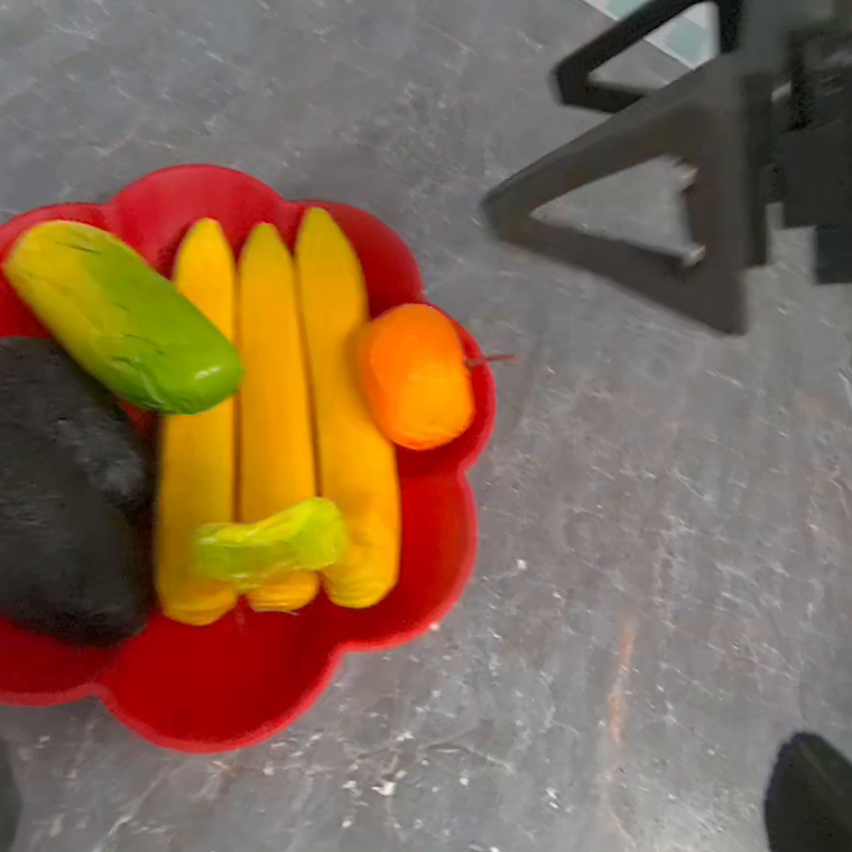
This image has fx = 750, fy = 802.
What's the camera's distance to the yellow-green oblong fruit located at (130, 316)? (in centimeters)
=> Looks like 30.4 cm.
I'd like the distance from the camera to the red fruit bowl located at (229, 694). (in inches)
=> It's 10.8 in away.
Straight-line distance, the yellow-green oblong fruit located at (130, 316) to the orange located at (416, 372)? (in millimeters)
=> Looks like 119 mm.
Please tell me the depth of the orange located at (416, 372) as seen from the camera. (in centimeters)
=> About 31.7 cm from the camera.
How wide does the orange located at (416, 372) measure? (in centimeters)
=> Best guess: 4.8 cm.
